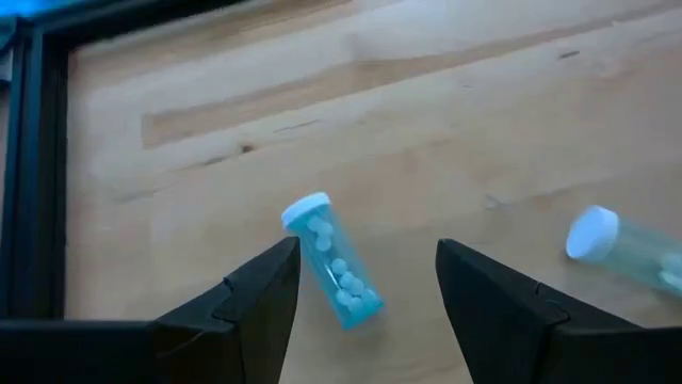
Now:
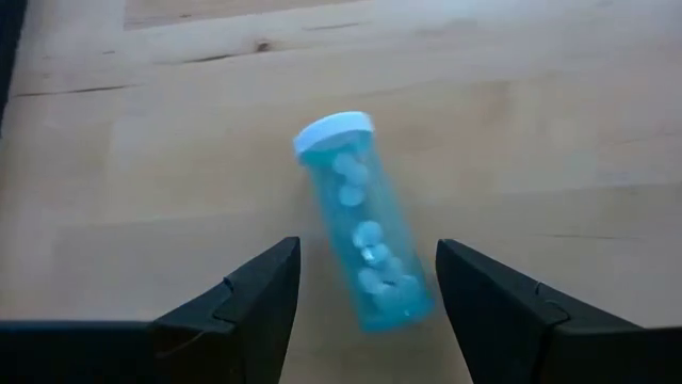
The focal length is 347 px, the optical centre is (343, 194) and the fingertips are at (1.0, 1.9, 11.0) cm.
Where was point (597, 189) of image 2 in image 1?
[482, 211]
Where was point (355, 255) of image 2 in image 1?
[332, 282]
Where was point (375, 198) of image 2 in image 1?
[338, 243]
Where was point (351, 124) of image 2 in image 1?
[317, 201]
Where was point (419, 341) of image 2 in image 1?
[382, 331]
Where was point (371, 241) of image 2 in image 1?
[340, 271]
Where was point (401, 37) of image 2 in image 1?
[341, 128]
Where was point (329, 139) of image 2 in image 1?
[304, 213]
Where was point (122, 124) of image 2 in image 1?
[157, 218]
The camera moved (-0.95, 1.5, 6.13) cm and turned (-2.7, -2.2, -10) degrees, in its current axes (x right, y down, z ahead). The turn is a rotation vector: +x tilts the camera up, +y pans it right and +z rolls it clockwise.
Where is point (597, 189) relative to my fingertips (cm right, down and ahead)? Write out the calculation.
Match in image 1: (482, 211)
Lens distortion: small
With the camera's turn undone = (482, 211) rotated by (2.7, 2.2, 10) degrees = (493, 220)
Disparity in x = 493 − 597 = -104 px
Pixels from centre = 493 − 343 = 150 px
Depth = (focal length × move right − pixels from centre × move ahead) / disparity = (347 × (-0.95) − 150 × 6.13) / (-104) = (-329.65 − 919.5) / (-104) = -1249.15 / (-104) = 12.0 cm
Right of the camera = (x − centre x) × depth / focal length = (597 − 343) × 12.0 / 347 = 8.8 cm
Down from the camera = (y − centre y) × depth / focal length = (189 − 194) × 12.0 / 347 = -0.2 cm
Offset = (right, down, depth) − fingertips = (8.8, -0.2, 12.0) − (1.0, 1.9, 11.0) = (7.8, -2.1, 1.0) cm
Would closing now pinch that exact spot? no
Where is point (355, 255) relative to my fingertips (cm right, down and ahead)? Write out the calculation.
Match in image 1: (332, 282)
Lens distortion: small
With the camera's turn undone = (332, 282) rotated by (2.7, 2.2, 10) degrees = (332, 263)
Disparity in x = 332 − 355 = -23 px
Pixels from centre = 332 − 343 = -11 px
Depth = (focal length × move right − pixels from centre × move ahead) / disparity = (347 × (-0.95) − (-11) × 6.13) / (-23) = (-329.65 − (-67.43)) / (-23) = -262.22 / (-23) = 11.4 cm
Right of the camera = (x − centre x) × depth / focal length = (355 − 343) × 11.4 / 347 = 0.4 cm
Down from the camera = (y − centre y) × depth / focal length = (255 − 194) × 11.4 / 347 = 2.0 cm
Offset = (right, down, depth) − fingertips = (0.4, 2.0, 11.4) − (1.0, 1.9, 11.0) = (-0.6, 0.1, 0.4) cm
Would closing now pinch that exact spot? yes
